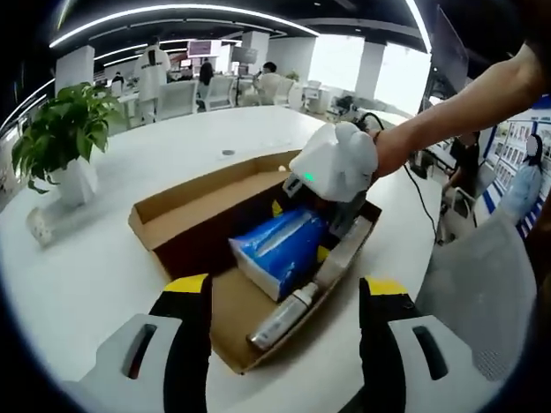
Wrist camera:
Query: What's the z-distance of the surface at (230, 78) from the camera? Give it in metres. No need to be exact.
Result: Around 2.32 metres.
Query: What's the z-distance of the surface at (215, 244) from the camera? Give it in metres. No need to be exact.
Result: Around 0.24 metres.
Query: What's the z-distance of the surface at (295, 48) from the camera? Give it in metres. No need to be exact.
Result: Around 4.49 metres.
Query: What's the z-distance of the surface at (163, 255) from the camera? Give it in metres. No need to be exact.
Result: Around 0.18 metres.
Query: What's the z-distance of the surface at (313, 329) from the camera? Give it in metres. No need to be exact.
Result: Around 0.20 metres.
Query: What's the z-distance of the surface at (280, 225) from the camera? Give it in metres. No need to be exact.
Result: Around 0.25 metres.
